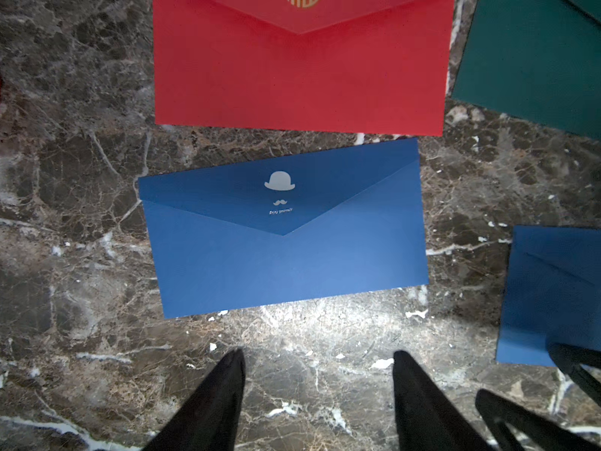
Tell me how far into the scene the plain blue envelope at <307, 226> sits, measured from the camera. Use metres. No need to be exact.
0.20 metres
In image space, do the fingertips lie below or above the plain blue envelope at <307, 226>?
below
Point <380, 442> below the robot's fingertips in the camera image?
yes
